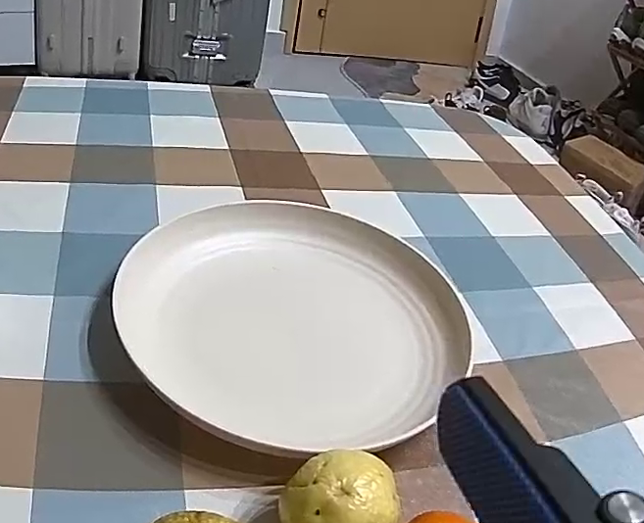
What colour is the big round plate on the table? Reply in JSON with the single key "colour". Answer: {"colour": "cream"}
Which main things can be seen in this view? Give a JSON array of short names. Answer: ["plate", "checked tablecloth", "yellow-green fruit", "orange object", "dark gripper finger", "suitcases", "door", "shoes"]
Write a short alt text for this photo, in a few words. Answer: Empty plate and fruit on a checked tablecloth
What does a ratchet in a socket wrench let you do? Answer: It lets you keep turning a fastener in one direction without taking the wrench off to reposition it.
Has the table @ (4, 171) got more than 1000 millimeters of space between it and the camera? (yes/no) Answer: No.
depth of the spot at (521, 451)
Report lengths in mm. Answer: 97
